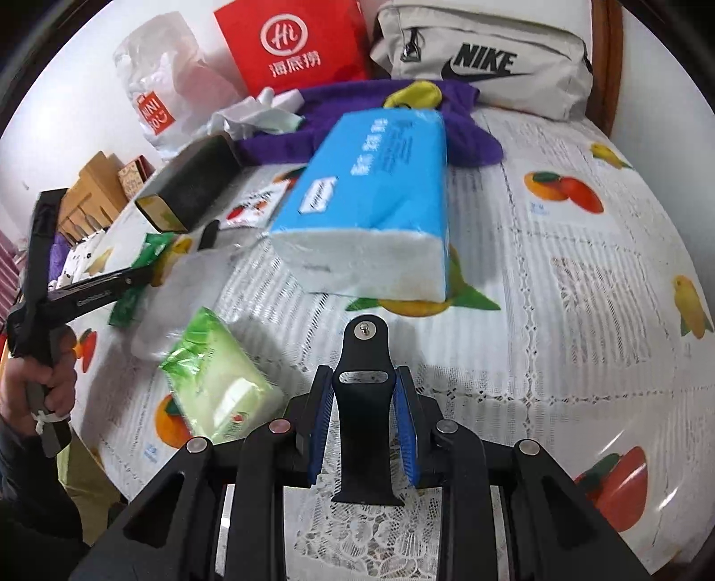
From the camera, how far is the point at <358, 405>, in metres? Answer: 0.108 metres
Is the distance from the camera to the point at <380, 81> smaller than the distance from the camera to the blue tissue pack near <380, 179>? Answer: Nope
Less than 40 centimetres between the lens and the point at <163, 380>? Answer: Yep
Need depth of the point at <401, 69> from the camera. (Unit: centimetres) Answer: 30.3 centimetres
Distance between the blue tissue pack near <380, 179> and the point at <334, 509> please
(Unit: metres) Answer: 0.163 metres
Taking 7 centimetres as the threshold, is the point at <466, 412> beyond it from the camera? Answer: Yep
